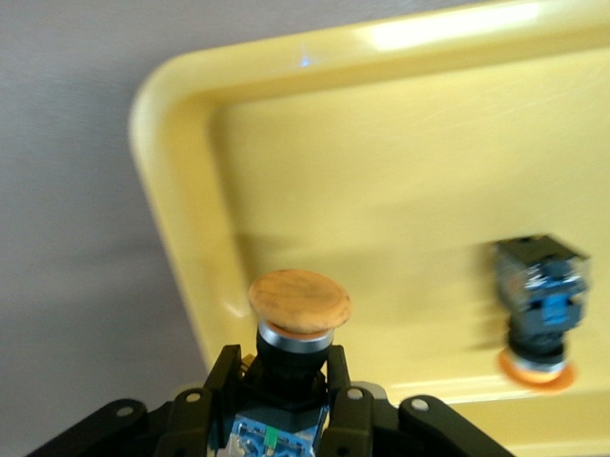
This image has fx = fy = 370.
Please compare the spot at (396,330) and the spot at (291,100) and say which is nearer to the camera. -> The spot at (291,100).
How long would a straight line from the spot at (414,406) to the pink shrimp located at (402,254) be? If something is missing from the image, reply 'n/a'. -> n/a
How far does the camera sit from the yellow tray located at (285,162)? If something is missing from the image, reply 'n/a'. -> 18.8 cm.
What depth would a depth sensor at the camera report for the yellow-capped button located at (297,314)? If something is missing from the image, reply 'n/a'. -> 12.6 cm.
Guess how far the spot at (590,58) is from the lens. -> 16.3 cm.
